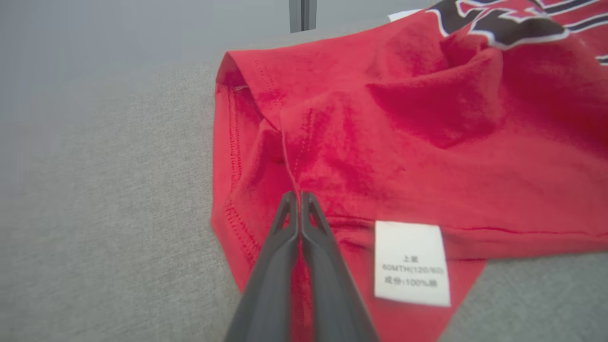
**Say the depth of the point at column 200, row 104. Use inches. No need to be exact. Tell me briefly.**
Estimated at 7 in.

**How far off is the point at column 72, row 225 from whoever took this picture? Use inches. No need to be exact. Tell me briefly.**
5 in or so.

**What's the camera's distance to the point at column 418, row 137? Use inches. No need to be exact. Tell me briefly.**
Estimated at 5 in.

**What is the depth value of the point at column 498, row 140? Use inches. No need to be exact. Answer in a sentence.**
The point at column 498, row 140 sits about 5 in away.

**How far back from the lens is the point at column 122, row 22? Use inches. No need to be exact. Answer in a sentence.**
It's about 16 in away.

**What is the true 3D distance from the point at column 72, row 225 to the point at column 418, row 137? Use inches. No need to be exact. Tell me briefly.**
Best guess: 8 in.

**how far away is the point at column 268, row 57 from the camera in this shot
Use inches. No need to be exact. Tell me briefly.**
Looks like 6 in.

